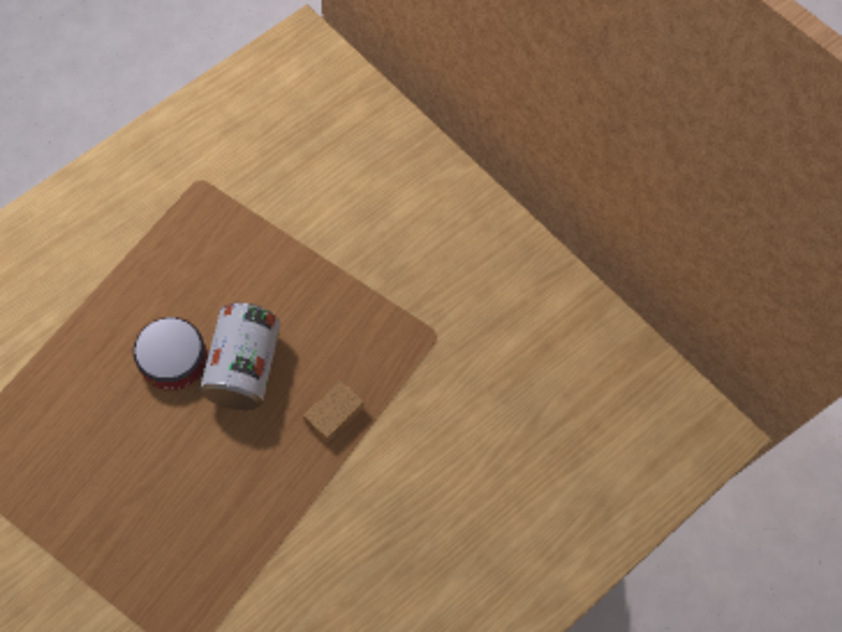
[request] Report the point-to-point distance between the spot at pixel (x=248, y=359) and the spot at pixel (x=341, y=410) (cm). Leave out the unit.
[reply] 12
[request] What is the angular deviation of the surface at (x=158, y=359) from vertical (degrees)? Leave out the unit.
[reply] 90
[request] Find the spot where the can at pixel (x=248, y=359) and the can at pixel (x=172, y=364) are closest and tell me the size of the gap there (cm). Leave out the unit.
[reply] 1
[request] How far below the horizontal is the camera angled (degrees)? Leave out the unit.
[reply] 64
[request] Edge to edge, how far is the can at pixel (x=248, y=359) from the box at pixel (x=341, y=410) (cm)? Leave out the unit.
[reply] 5
